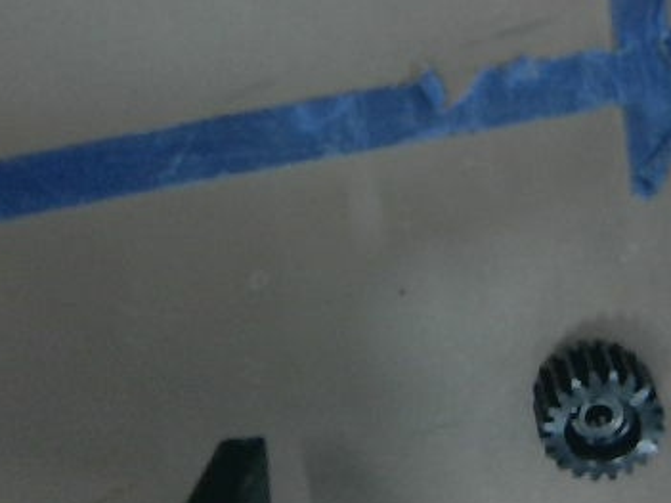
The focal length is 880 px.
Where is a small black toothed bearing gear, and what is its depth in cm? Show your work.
Position in the image: (597, 400)
Endpoints: (572, 347), (619, 472)
Size in the image = sqrt((619 - 572)^2 + (472 - 347)^2) = 134 px
True size: about 2.3 cm
Distance from the camera = focal length * true size / size in the image = 880 * 2.3 / 134 = 15.1 cm
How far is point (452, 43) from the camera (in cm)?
14.1
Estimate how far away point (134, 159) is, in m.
0.143
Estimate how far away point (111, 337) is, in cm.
15.2
